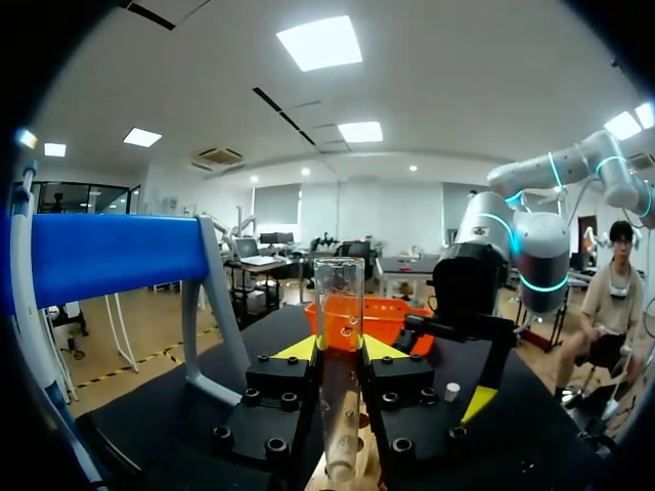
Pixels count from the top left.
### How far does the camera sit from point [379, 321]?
About 0.42 m

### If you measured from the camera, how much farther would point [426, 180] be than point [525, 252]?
About 4.54 m

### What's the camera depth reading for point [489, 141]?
About 2.44 m

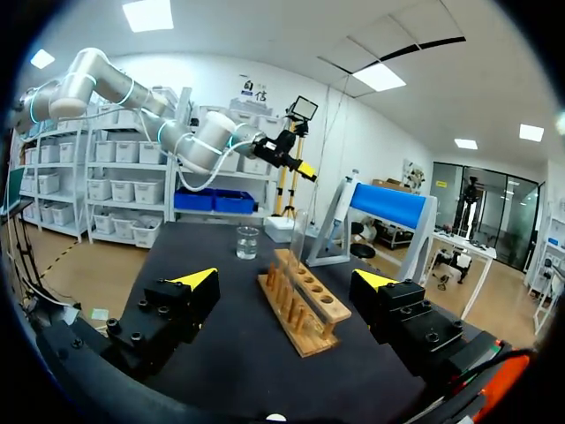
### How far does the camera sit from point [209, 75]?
About 1.91 m

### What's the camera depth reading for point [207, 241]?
About 0.60 m

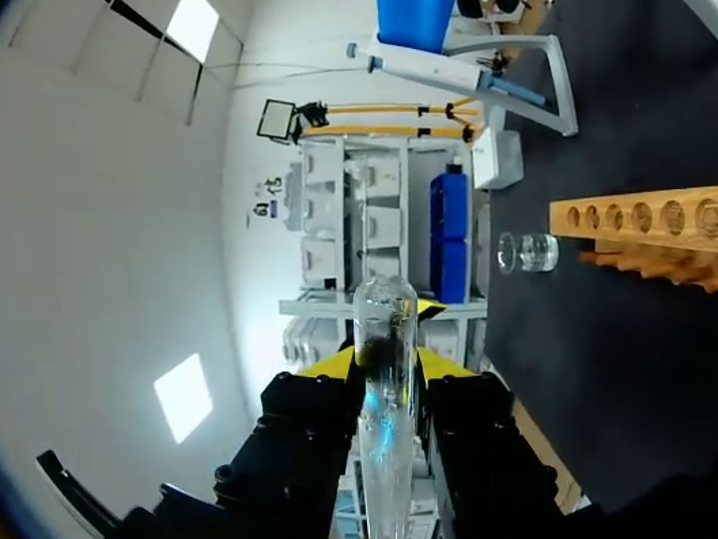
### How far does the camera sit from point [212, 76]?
About 1.95 m

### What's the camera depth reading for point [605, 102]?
About 0.19 m

